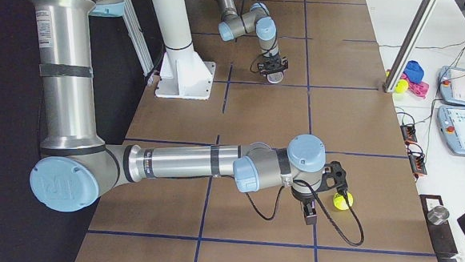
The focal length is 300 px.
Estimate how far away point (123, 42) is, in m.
1.365
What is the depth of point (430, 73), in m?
1.675
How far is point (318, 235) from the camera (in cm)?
102.9
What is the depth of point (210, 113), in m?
1.356
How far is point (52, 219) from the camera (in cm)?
98.9
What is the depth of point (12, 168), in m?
0.790
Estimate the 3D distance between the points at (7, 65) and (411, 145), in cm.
149.1
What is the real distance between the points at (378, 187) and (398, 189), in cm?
7.3
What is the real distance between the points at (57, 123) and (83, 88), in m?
0.083
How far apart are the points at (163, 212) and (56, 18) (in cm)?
71.1
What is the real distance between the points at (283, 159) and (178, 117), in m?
0.864
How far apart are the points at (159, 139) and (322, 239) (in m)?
0.778
